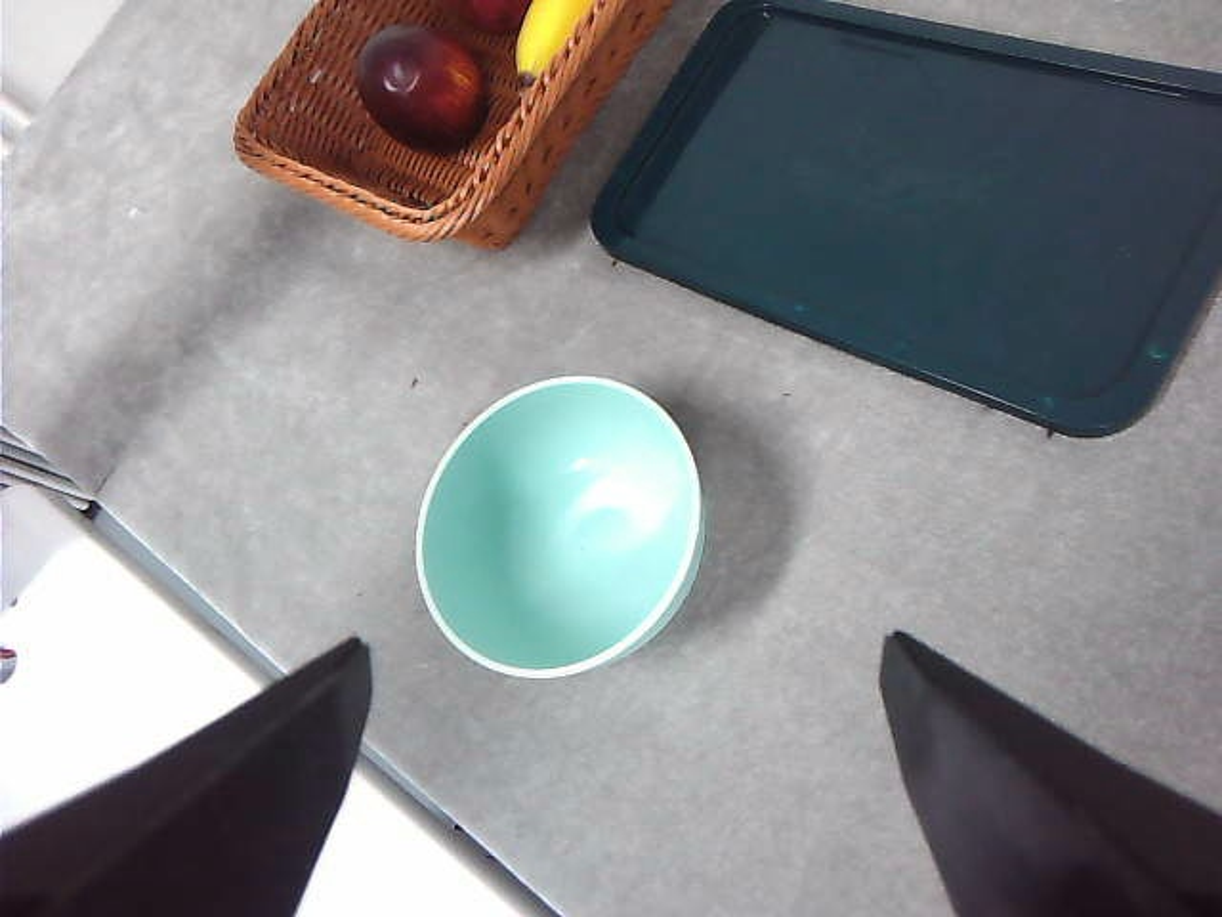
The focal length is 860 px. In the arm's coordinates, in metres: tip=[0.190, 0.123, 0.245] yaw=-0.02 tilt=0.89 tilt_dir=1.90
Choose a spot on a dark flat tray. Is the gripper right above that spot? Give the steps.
Dark flat tray: pixel (917, 201)
Where the gripper would land: (867, 789)
Error right in the image ≈ 0.051 m
Error up in the image ≈ 0.240 m
Image right, in the arm's axes = (cos(yaw), sin(yaw)) = (cos(-0.02), sin(-0.02)) = (1.000, -0.020)
Image up, in the arm's axes = (-sin(yaw), cos(yaw)) = (0.020, 1.000)
Move = error right × image right + error up × image up = 0.051 × (1.000, -0.020) + 0.240 × (0.020, 1.000) = (0.056, 0.239) m
New position = tip + move = (0.190, 0.123) + (0.056, 0.239) = (0.246, 0.362) m
Length of the move = √(0.056² + 0.239²) = 0.245 m
Lined up (within 0.02 m)? 0.245 ≥ 0.02, so no
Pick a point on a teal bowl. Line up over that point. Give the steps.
Teal bowl: pixel (558, 526)
Where the gripper would land: (867, 789)
Error right in the image ≈ -0.121 m
Error up in the image ≈ 0.113 m
Image right, in the arm's axes = (cos(yaw), sin(yaw)) = (cos(-0.02), sin(-0.02)) = (1.000, -0.020)
Image up, in the arm's axes = (-sin(yaw), cos(yaw)) = (0.020, 1.000)
Move = error right × image right + error up × image up = -0.121 × (1.000, -0.020) + 0.113 × (0.020, 1.000) = (-0.119, 0.115) m
New position = tip + move = (0.190, 0.123) + (-0.119, 0.115) = (0.071, 0.238) m
Length of the move = √((-0.119)² + 0.115²) = 0.165 m
Already lined up (within 0.02 m)? 0.165 ≥ 0.02, so no
